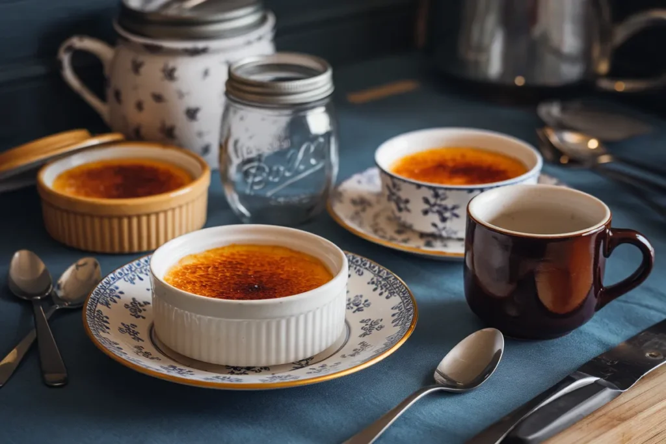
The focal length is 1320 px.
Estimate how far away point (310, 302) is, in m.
0.60
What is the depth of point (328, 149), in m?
0.78
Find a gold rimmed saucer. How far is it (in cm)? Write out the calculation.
Location: (347, 356)
Edge pixels: (86, 332), (413, 327)
Size in the image = sqrt((413 - 86)^2 + (332 - 327)^2) = 327 px
True size ≈ 15.6 cm
Depth = focal length * true size / size in the image = 1320 * 15.6 / 327 = 63.0 cm
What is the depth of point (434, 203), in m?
0.73
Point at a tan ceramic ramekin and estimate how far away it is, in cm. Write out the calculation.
Location: (125, 213)
Edge pixels: (44, 213), (206, 194)
Size in the image = sqrt((206 - 44)^2 + (213 - 194)^2) = 163 px
True size ≈ 9.1 cm
Depth = focal length * true size / size in the image = 1320 * 9.1 / 163 = 73.7 cm
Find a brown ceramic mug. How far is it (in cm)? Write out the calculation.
Location: (543, 258)
Edge pixels: (466, 259), (653, 257)
Size in the image = sqrt((653 - 466)^2 + (259 - 257)^2) = 187 px
True size ≈ 9.1 cm
Depth = focal length * true size / size in the image = 1320 * 9.1 / 187 = 64.2 cm
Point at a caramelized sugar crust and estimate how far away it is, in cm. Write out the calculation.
Location: (248, 273)
Edge pixels: (165, 275), (329, 272)
Size in the image = sqrt((329 - 165)^2 + (275 - 272)^2) = 164 px
True size ≈ 8.0 cm
Depth = focal length * true size / size in the image = 1320 * 8.0 / 164 = 64.4 cm
